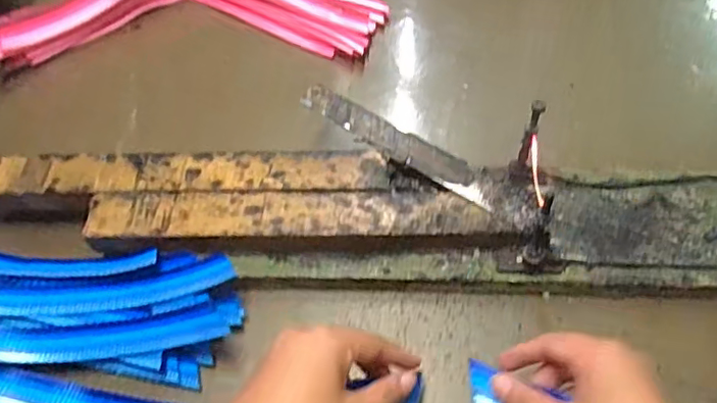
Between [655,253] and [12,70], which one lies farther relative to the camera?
[12,70]

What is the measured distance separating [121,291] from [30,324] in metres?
0.057

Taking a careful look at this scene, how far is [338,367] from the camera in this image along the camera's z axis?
304 millimetres

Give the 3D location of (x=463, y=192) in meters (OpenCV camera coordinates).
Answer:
(0.080, -0.006, 0.424)

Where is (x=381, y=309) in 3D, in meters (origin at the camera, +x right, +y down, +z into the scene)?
(0.020, 0.080, 0.424)

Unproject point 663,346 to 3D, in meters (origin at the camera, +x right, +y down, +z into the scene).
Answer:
(0.219, 0.104, 0.385)

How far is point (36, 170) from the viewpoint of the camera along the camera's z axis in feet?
1.544

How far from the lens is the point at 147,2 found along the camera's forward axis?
637 mm

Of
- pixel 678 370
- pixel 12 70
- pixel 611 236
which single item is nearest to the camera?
pixel 678 370

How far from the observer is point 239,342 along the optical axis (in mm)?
420

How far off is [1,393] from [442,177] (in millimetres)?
314

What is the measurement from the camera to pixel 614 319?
1.295 feet

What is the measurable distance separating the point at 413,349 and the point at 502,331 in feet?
0.215

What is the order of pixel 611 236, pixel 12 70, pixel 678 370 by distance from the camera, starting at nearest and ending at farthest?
pixel 678 370 → pixel 611 236 → pixel 12 70

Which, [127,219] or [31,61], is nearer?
[127,219]

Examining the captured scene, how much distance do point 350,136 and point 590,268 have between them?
20.9 cm

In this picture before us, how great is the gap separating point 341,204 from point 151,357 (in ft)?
0.526

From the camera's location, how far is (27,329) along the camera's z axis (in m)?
0.411

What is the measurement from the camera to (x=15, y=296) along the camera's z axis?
1.388 feet

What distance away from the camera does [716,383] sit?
37.2 centimetres

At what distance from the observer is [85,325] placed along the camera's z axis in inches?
16.12

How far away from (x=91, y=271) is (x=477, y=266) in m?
0.275

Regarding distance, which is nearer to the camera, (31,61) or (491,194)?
(491,194)
